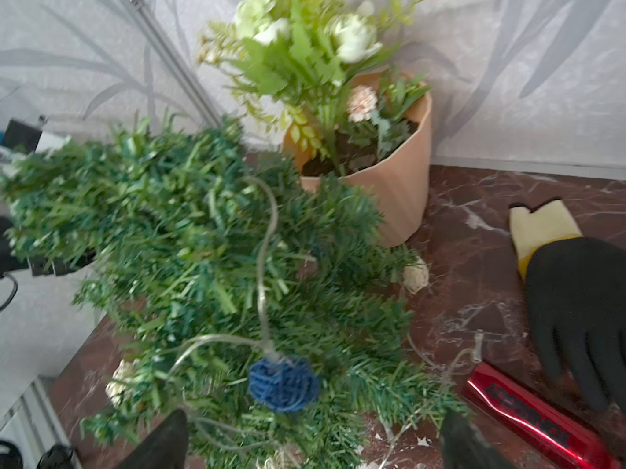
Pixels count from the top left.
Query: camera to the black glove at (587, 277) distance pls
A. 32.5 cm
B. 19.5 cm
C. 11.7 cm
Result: A.
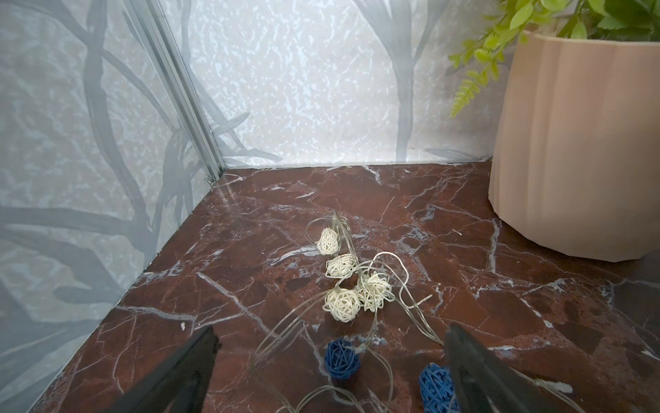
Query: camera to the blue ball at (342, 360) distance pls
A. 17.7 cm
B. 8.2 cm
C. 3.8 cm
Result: A.
